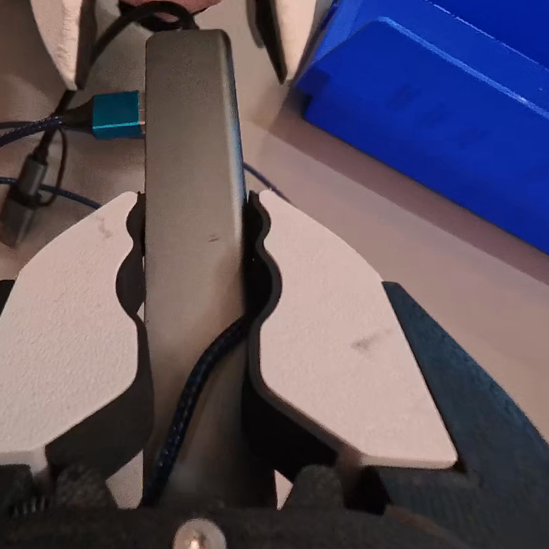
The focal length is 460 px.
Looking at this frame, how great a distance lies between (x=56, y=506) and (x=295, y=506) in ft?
0.098

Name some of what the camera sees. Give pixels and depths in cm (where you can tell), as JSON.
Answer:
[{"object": "blue plastic bin", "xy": [541, 93]}, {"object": "slim dark-grey rectangular USB hub", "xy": [193, 152], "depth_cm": 12.5}, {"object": "teal metal-shelled USB plug", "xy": [118, 115], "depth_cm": 13.4}, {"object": "loose dark-grey connector", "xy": [20, 206], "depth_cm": 20.9}]

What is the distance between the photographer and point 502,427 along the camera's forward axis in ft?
0.250

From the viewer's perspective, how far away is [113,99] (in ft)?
0.448

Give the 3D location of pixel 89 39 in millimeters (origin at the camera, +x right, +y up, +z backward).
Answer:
(-56, 70, -122)

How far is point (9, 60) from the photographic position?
25.0 centimetres

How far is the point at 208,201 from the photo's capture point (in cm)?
12.1

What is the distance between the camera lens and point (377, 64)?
0.256 meters

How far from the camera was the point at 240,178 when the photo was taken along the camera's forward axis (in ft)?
0.416

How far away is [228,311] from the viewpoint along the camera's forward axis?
11.3cm

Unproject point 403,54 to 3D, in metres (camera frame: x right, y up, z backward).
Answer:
(0.064, 0.118, -0.244)

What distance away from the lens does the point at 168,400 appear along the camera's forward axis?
0.347ft
